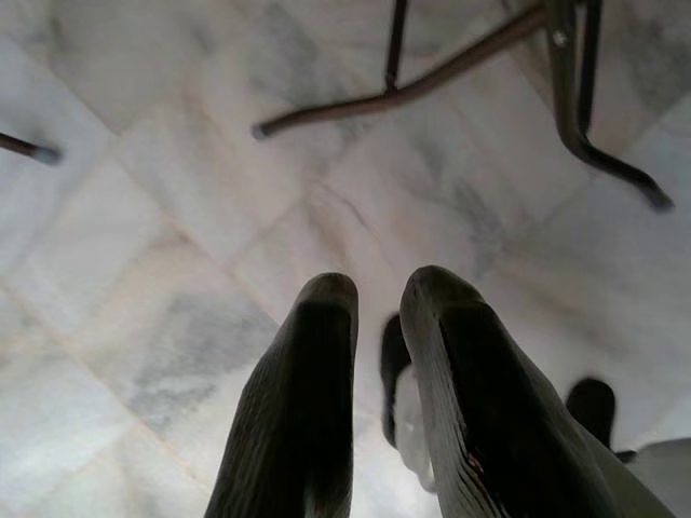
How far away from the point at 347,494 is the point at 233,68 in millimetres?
785

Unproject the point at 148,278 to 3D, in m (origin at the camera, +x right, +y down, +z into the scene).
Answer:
(-0.315, 0.033, 0.686)

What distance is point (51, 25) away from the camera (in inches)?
32.63

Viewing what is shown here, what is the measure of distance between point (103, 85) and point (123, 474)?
0.66m

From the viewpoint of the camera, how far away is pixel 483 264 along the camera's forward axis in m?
0.68

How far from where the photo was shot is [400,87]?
0.53 m

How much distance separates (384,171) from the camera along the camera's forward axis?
69.4 cm

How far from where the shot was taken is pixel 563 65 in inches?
14.84

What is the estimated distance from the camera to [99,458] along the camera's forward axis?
2.193ft

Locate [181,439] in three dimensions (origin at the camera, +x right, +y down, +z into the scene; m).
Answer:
(-0.256, 0.278, 0.667)

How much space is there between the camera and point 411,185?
0.69 metres

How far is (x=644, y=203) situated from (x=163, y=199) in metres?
0.76

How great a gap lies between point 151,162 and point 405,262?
44.0 cm

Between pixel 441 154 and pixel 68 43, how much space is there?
0.72 m

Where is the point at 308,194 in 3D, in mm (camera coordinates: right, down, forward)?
(-66, -99, 692)

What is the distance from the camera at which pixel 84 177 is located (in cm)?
71.5

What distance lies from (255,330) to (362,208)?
25.1 cm

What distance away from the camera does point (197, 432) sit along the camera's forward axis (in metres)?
0.67
